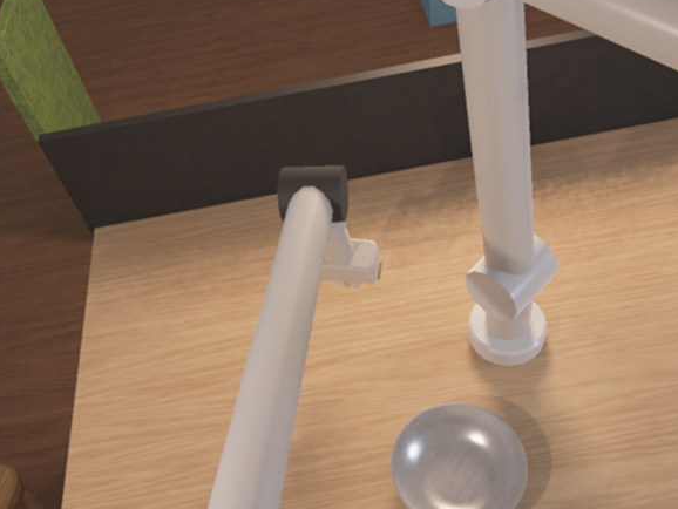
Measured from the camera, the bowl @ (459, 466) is 96.4 centimeters away.
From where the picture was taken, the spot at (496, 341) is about 103.9 centimeters away.
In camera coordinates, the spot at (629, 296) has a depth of 109.9 centimeters.
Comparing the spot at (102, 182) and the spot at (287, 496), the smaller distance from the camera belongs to the spot at (287, 496).
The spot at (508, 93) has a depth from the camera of 73.5 centimeters.
